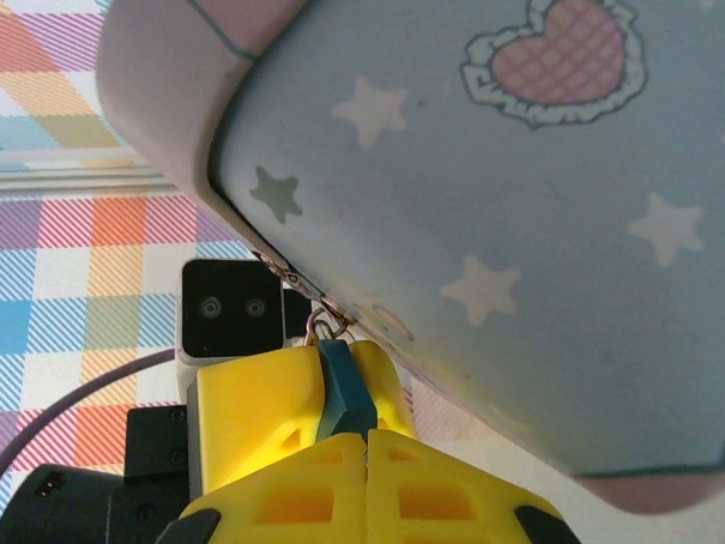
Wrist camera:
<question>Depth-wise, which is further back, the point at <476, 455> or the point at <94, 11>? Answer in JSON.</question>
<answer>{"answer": "point at <94, 11>"}</answer>
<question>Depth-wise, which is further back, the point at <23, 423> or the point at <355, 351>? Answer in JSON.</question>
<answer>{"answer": "point at <23, 423>"}</answer>
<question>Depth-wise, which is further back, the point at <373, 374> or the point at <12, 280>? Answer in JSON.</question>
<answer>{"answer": "point at <12, 280>"}</answer>
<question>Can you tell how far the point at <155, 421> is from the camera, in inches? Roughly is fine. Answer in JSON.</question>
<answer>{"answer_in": 6}</answer>
